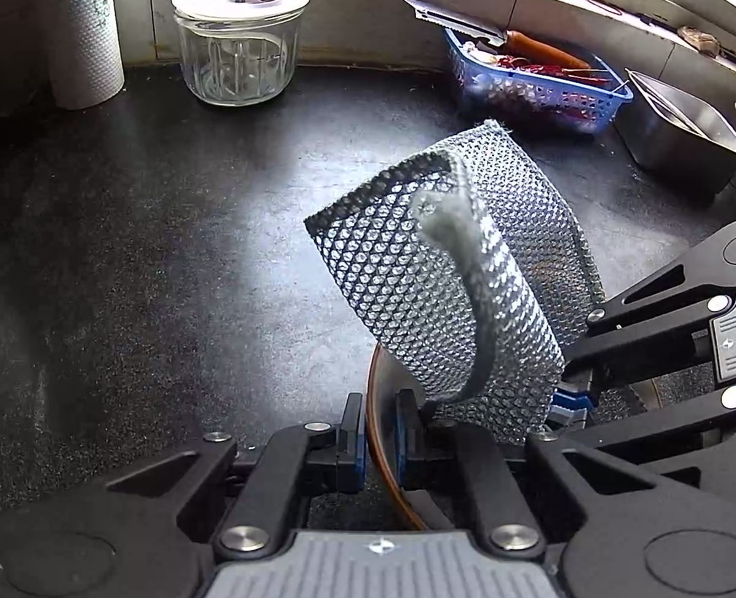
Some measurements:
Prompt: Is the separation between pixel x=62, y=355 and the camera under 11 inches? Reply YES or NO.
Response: YES.

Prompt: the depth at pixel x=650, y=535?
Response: 2.0 inches, roughly.

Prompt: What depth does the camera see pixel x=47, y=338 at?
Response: It's roughly 7.5 inches from the lens.

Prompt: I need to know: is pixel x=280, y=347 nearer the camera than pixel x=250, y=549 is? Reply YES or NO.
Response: NO.

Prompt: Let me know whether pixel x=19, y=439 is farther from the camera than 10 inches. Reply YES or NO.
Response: NO.

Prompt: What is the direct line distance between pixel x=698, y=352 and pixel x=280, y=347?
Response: Approximately 6.8 inches.

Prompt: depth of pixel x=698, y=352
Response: About 4.5 inches from the camera.

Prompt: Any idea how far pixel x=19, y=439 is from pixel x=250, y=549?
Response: Roughly 7.0 inches.

